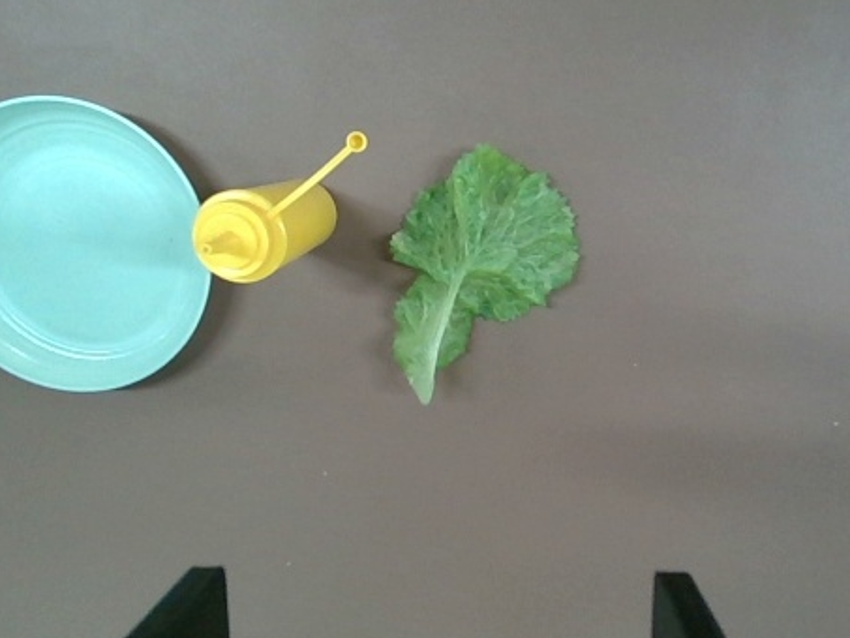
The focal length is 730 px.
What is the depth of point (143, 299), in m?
0.508
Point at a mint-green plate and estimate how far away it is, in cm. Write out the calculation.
Pixel: (53, 212)
Endpoints: (38, 97), (82, 390)
Apparent span = sqrt((82 - 38)^2 + (390 - 97)^2) = 296 px
Physical span ≈ 19.8 cm
Depth = focal length * physical span / apparent span = 730 * 19.8 / 296 = 48.8 cm
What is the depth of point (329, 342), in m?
0.523
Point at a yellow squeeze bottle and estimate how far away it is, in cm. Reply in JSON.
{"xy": [250, 231], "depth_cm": 35.3}
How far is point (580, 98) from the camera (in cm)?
48.3
